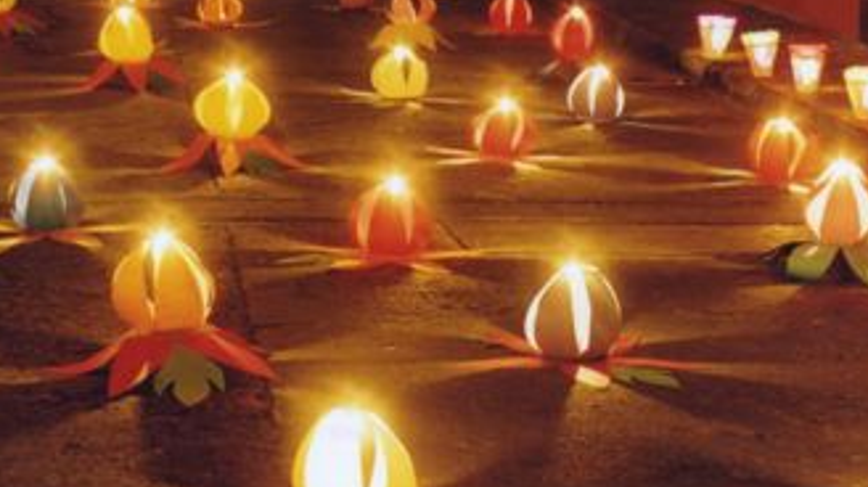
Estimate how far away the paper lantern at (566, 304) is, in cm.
660.9
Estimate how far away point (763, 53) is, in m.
12.938
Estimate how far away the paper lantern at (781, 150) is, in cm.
1014.8
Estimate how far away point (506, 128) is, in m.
10.820
